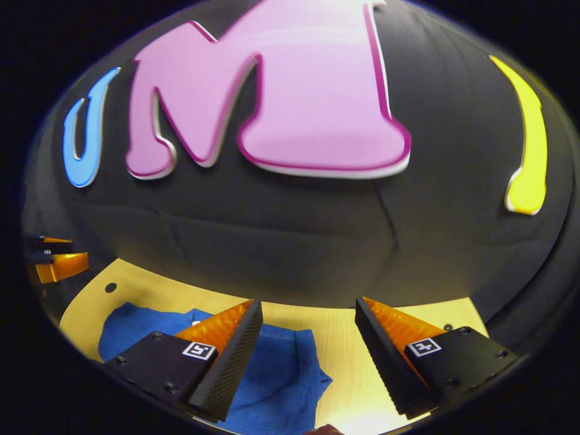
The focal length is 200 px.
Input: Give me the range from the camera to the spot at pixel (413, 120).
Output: About 0.13m
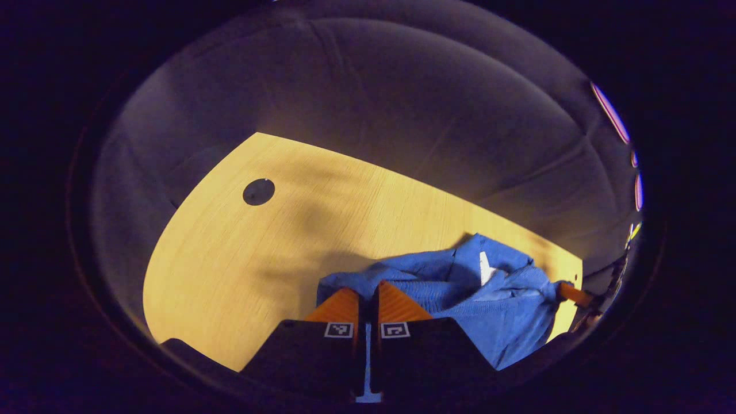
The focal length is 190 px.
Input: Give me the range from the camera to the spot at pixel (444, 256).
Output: About 0.21m
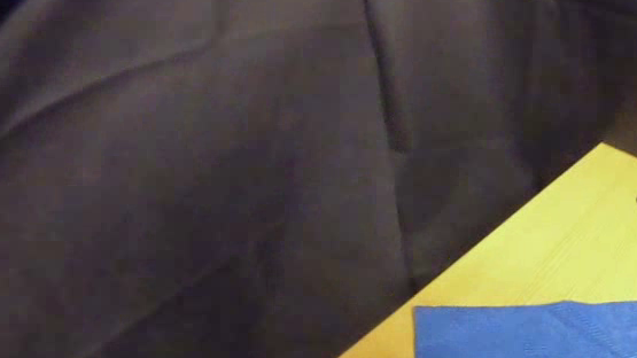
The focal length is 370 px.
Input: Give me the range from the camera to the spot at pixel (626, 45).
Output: About 0.36m
